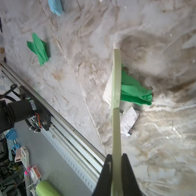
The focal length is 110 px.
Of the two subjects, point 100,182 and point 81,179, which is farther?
point 81,179

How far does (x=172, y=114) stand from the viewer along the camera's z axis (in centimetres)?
13.8

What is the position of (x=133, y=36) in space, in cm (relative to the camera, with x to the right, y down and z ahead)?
(5.2, -8.4, 15.4)

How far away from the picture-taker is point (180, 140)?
0.138 meters

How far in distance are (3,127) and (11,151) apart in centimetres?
57.5

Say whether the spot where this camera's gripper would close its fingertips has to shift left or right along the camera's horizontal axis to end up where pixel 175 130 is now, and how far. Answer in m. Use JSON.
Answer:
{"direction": "right", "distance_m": 0.095}

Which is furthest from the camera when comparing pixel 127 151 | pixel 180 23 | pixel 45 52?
pixel 45 52

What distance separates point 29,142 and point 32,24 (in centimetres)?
48.6

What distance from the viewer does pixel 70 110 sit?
30.4 cm

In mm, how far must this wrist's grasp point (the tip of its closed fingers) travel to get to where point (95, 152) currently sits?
198

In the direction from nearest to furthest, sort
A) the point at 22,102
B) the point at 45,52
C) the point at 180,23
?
the point at 180,23 → the point at 45,52 → the point at 22,102

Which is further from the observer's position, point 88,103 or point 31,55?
point 31,55

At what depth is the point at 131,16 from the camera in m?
0.149

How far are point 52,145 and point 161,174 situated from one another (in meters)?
0.367

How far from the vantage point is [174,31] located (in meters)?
0.118

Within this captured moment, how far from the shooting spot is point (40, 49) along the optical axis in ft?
0.971

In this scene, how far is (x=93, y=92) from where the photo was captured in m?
0.232

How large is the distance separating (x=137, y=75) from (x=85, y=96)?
12.8 centimetres

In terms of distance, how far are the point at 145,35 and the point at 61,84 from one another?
229 mm

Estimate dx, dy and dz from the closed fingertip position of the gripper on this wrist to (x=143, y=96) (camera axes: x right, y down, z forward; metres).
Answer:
(0.050, -0.051, 0.054)

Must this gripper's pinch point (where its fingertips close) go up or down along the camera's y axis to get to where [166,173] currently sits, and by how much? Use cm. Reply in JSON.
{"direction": "down", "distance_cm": 6.6}

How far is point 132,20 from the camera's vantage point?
0.492 feet

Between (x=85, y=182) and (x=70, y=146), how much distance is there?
4.13 inches

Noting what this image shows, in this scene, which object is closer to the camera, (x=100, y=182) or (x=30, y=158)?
(x=100, y=182)

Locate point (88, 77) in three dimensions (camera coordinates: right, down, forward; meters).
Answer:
(-0.017, -0.039, 0.233)

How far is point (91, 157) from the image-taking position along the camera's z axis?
0.290 meters

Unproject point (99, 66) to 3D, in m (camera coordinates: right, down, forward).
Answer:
(0.004, -0.055, 0.207)
